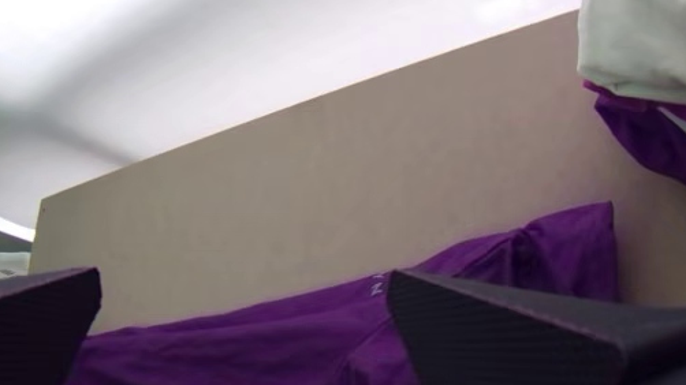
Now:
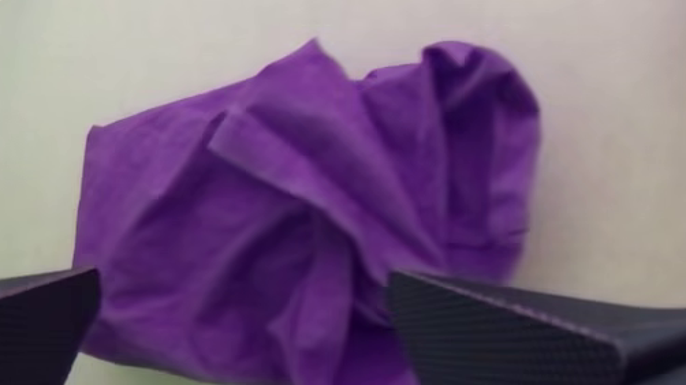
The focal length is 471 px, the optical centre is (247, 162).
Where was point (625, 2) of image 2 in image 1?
[532, 202]
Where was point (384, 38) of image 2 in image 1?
[357, 255]
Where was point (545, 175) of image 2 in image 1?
hidden
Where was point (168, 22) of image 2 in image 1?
[205, 237]
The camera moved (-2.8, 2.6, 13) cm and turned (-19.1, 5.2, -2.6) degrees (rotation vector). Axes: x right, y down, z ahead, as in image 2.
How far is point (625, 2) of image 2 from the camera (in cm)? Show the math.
Same point in image 1: (532, 202)
Lens distortion: too large to triangulate
Estimated depth ~ 19.3 cm
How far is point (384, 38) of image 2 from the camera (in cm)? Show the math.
Same point in image 1: (357, 255)
Lens distortion: too large to triangulate
Estimated depth ~ 27.8 cm
